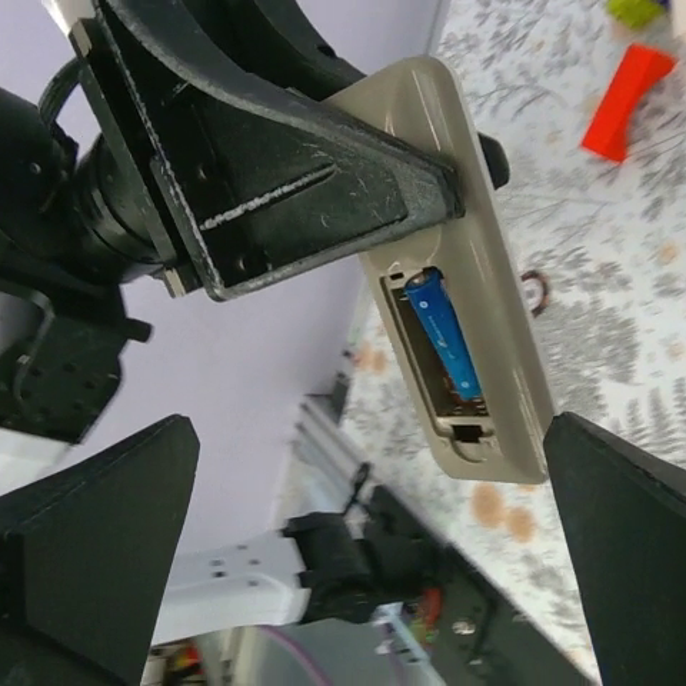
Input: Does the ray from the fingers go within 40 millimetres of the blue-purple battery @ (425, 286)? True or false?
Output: True.
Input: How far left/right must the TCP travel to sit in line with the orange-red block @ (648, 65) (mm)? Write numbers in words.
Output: Right by one hundred eighty-four millimetres.
